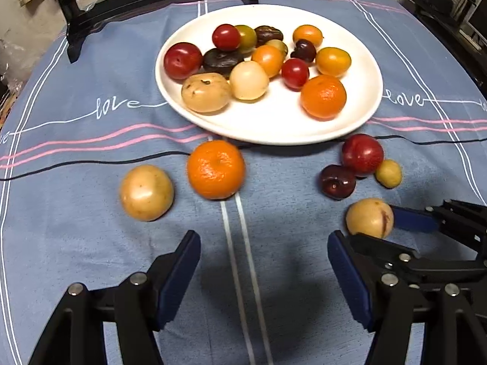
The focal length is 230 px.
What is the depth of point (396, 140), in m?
0.217
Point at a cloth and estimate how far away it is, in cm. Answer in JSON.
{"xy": [264, 341], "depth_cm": 13.8}
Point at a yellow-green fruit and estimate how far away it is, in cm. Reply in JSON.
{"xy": [387, 174], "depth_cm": 19.0}
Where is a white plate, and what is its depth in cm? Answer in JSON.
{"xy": [274, 120], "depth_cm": 21.8}
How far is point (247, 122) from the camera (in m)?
0.214
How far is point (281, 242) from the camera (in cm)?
17.7
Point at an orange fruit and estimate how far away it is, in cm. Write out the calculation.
Pixel: (216, 167)
Edge pixels: (186, 169), (245, 169)
Size in the image = 245 − 186 = 59 px
True size ≈ 4.4 cm
Distance = focal length × true size ÷ size in the image = 230 × 4.4 ÷ 59 = 17.2 cm
